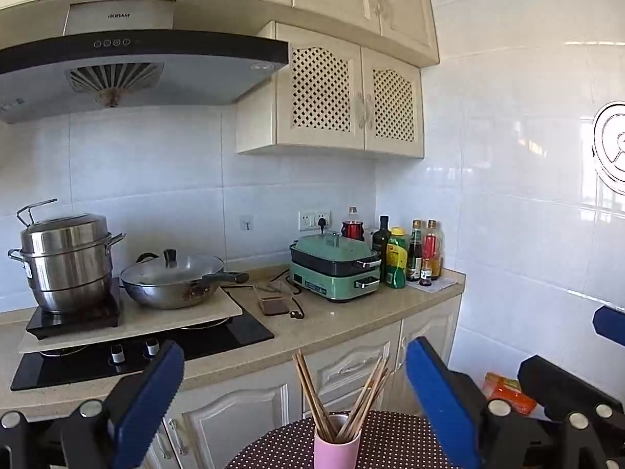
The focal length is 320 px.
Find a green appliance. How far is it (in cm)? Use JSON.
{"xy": [337, 268], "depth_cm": 104.0}
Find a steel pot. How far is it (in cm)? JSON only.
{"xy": [64, 254], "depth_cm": 64.1}
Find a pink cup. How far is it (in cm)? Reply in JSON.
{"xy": [335, 462], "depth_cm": 45.6}
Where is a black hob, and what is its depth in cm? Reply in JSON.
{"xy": [90, 362], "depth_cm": 67.4}
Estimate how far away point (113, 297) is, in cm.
81.5
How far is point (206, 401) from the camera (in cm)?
71.4
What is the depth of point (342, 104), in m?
1.029
